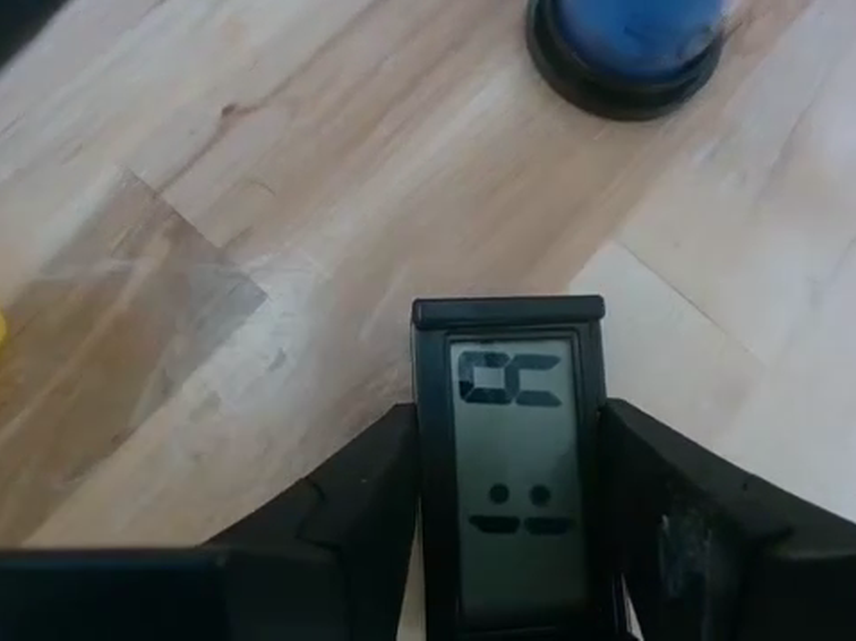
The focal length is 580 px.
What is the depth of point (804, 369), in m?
0.126
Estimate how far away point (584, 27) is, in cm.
12.0
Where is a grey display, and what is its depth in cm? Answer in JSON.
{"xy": [513, 375], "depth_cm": 10.0}
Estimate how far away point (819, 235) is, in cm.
13.3
